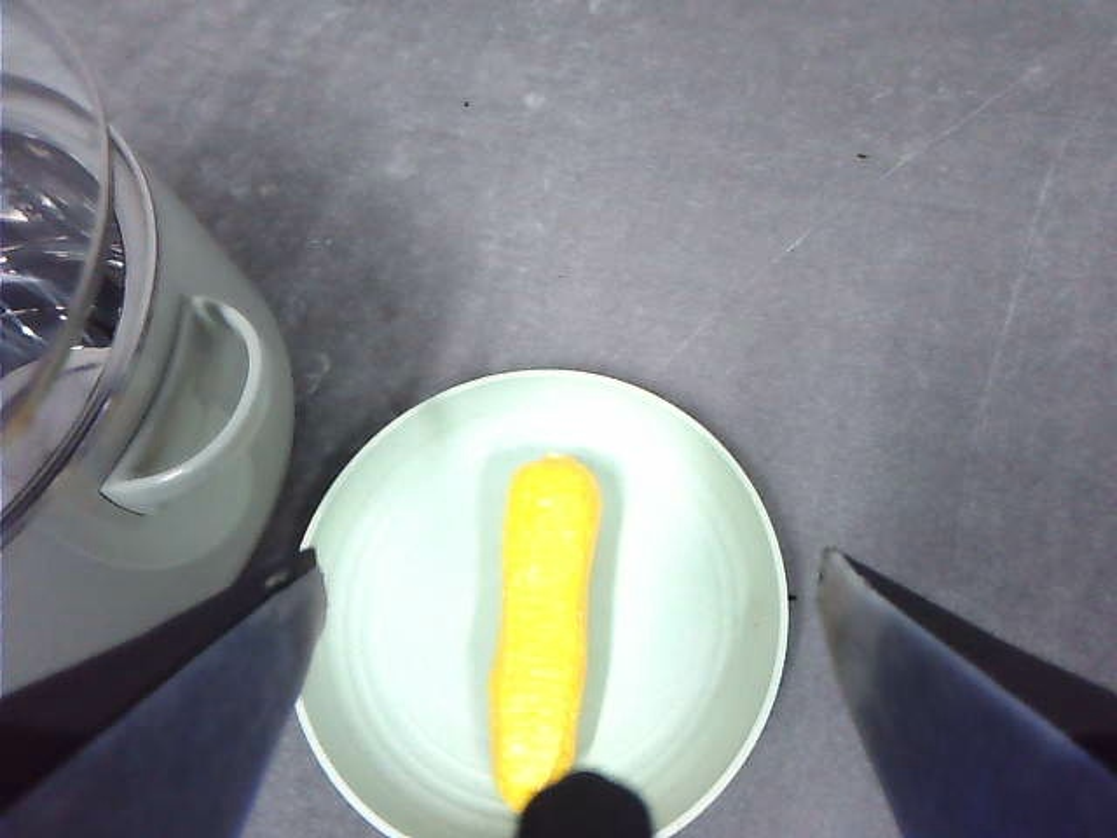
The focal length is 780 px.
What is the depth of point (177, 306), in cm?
26.5
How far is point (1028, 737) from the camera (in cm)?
8.2
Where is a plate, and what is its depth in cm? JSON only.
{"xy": [698, 524], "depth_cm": 34.0}
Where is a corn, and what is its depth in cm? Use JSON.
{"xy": [543, 613], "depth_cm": 29.8}
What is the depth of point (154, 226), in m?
0.273
